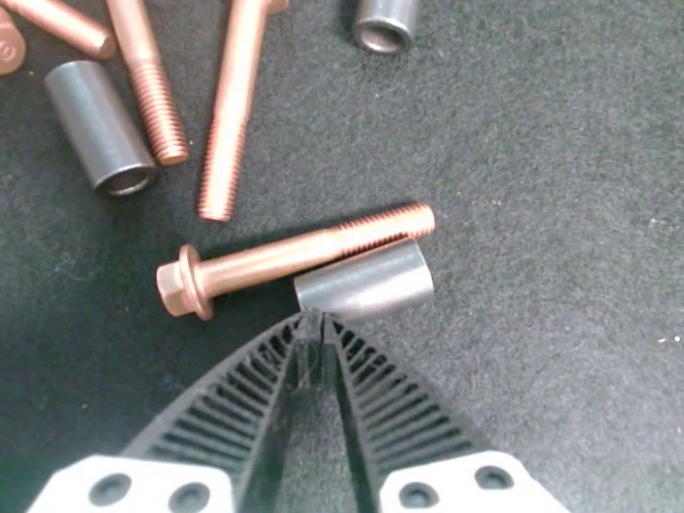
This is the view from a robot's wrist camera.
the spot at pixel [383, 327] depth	14.0 cm
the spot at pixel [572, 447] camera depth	13.5 cm
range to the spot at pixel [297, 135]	14.6 cm
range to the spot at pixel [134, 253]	14.3 cm
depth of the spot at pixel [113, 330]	14.1 cm
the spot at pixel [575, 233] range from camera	14.1 cm
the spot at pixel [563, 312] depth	13.9 cm
